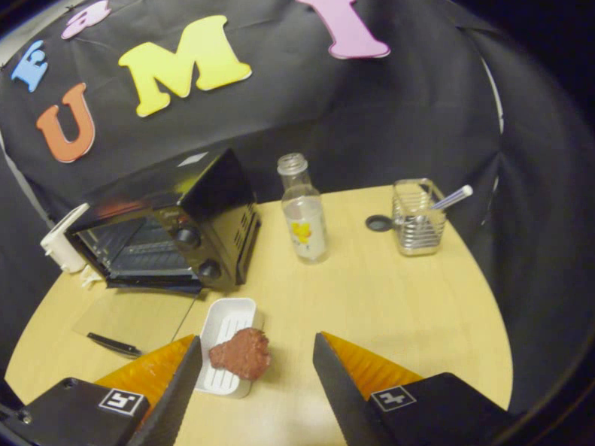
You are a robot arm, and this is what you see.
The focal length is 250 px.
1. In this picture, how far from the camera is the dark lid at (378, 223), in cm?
about 46.4 cm
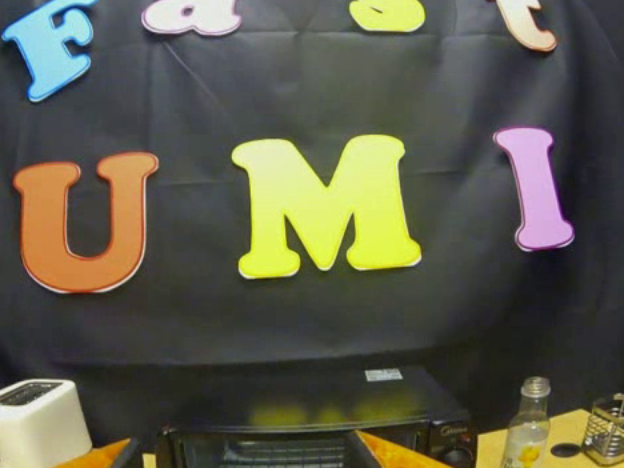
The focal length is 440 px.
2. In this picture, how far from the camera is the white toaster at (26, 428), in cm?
about 39.6 cm
